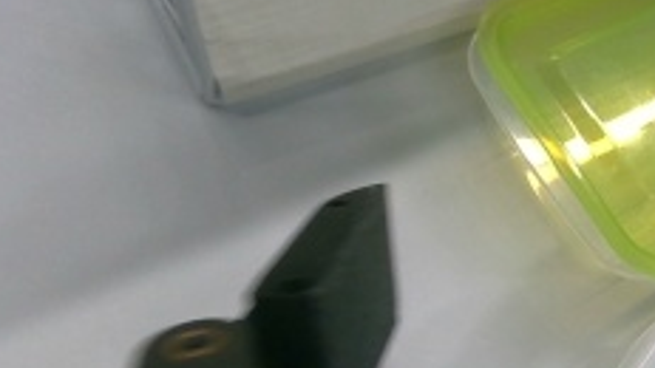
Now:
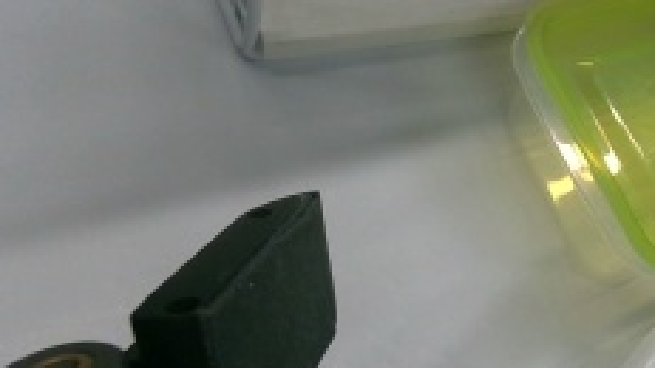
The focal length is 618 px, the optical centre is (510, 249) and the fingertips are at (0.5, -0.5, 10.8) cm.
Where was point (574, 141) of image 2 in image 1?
[540, 143]
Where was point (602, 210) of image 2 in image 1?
[576, 214]
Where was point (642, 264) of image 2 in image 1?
[624, 266]
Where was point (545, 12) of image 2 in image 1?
[501, 11]
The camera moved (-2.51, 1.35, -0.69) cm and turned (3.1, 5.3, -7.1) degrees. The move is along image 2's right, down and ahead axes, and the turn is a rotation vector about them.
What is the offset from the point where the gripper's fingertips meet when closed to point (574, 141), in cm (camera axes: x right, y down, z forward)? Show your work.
Match in image 1: (540, 143)
Lens distortion: small
With the camera's turn undone = (540, 143) rotated by (-3.1, -5.3, 7.1) degrees = (494, 178)
Shift in x = 494 - 574 = -80 px
Pixels from centre = 494 - 510 = -16 px
Depth = (focal length * move right - pixels from centre * move ahead) / shift = (618 * (-2.51) - (-16) * (-0.69)) / (-80) = (-1551.18 - 11.04) / (-80) = -1562.22 / (-80) = 19.5 cm
Right of the camera = (x - centre x) * depth / focal length = (574 - 510) * 19.5 / 618 = 2.0 cm
Down from the camera = (y - centre y) * depth / focal length = (141 - 249) * 19.5 / 618 = -3.4 cm
From the fingertips = (right, down, depth) - fingertips = (2.0, -3.4, 19.5) - (0.5, -0.5, 10.8) = (1.5, -2.9, 8.7) cm
Would the fingertips close on that exact spot? no
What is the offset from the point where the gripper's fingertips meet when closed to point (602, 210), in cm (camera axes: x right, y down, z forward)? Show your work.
Match in image 1: (576, 214)
Lens distortion: small
With the camera's turn undone = (576, 214) rotated by (-3.1, -5.3, 7.1) degrees = (520, 252)
Shift in x = 520 - 602 = -82 px
Pixels from centre = 520 - 510 = 10 px
Depth = (focal length * move right - pixels from centre * move ahead) / shift = (618 * (-2.51) - 10 * (-0.69)) / (-82) = (-1551.18 - (-6.9)) / (-82) = -1544.28 / (-82) = 18.8 cm
Right of the camera = (x - centre x) * depth / focal length = (602 - 510) * 18.8 / 618 = 2.8 cm
Down from the camera = (y - centre y) * depth / focal length = (210 - 249) * 18.8 / 618 = -1.2 cm
From the fingertips = (right, down, depth) - fingertips = (2.8, -1.2, 18.8) - (0.5, -0.5, 10.8) = (2.3, -0.7, 8.0) cm
Would the fingertips close on that exact spot? no
